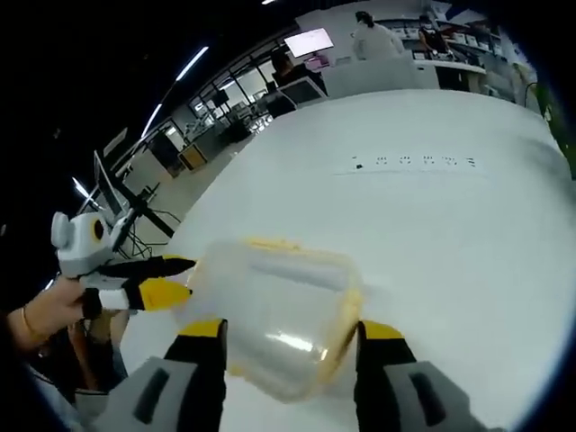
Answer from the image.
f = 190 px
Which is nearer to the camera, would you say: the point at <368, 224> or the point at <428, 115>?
The point at <368, 224>, it seems.
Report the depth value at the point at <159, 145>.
I'd say 4.465 m.
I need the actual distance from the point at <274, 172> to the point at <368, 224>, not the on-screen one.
The distance is about 0.277 m.
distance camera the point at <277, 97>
3.360 m, roughly.
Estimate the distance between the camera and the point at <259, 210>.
Close to 0.354 m.
